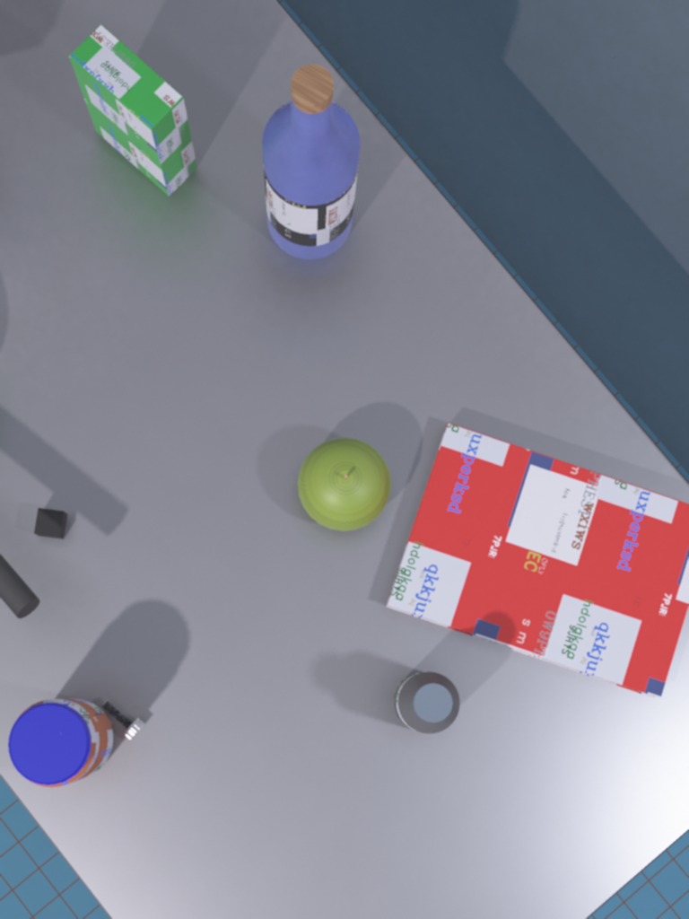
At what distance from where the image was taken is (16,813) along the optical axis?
6.238 ft

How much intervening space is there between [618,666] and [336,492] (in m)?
0.28

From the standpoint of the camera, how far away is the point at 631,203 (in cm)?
155.1

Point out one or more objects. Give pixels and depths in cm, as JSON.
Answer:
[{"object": "bolt", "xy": [124, 721], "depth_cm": 127.2}, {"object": "bottle", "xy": [426, 702], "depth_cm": 117.9}]

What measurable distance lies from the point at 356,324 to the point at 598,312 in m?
0.60

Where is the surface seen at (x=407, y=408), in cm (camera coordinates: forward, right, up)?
(133.2, 5.6, 4.5)

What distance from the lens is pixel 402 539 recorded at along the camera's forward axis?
4.312 feet

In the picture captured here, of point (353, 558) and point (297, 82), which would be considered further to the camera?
point (353, 558)

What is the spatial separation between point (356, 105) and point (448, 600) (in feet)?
1.50

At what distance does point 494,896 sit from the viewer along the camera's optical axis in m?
1.27

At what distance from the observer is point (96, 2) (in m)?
1.38

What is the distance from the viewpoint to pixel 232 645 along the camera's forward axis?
4.252 ft

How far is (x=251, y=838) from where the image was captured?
4.173 ft

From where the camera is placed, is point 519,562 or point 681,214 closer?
point 519,562

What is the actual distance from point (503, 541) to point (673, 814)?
27.2 cm

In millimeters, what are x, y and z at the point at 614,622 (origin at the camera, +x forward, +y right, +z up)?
(1284, 229, -138)

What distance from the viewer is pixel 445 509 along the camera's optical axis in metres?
1.29

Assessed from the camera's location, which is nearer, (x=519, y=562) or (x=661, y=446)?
(x=519, y=562)
